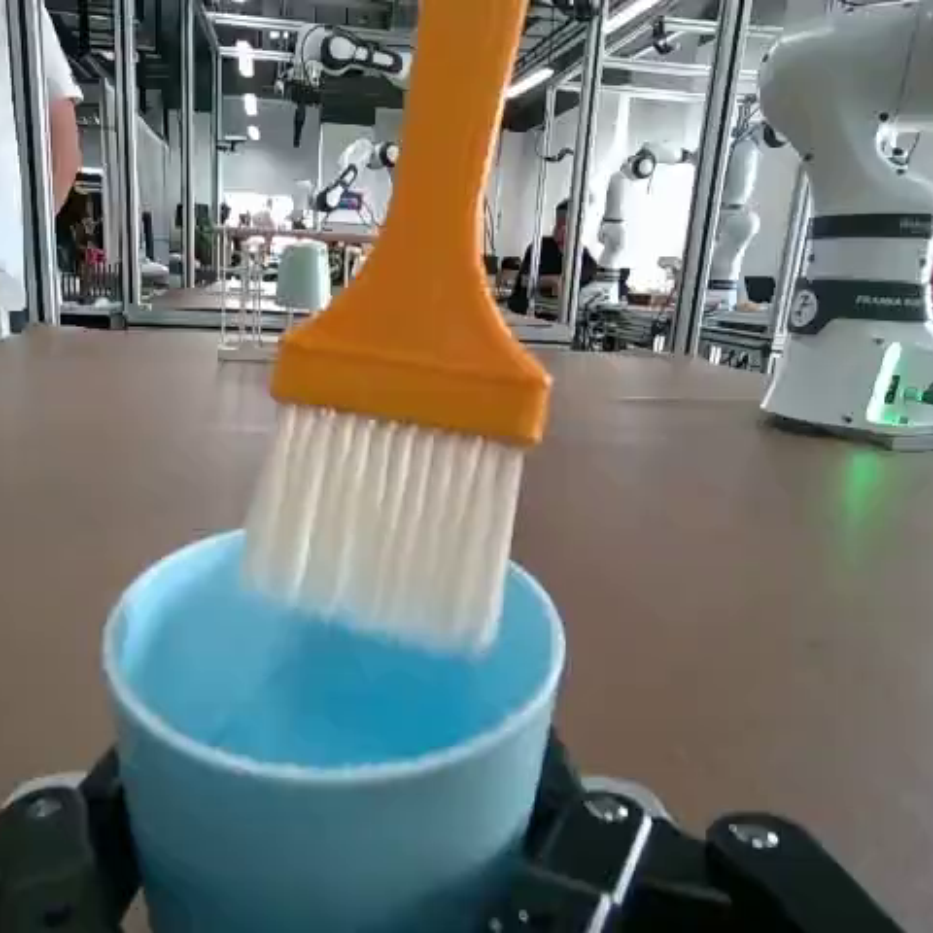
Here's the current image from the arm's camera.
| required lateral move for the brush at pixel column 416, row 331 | right |
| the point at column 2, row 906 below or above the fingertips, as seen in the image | below |
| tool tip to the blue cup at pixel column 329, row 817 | 7 cm |
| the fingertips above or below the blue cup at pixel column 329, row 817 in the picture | above |
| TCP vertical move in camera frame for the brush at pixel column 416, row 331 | up |
